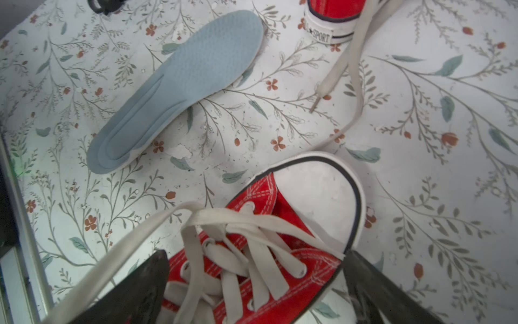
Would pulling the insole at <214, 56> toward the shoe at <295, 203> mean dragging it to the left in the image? No
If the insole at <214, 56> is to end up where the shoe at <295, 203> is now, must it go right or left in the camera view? Right
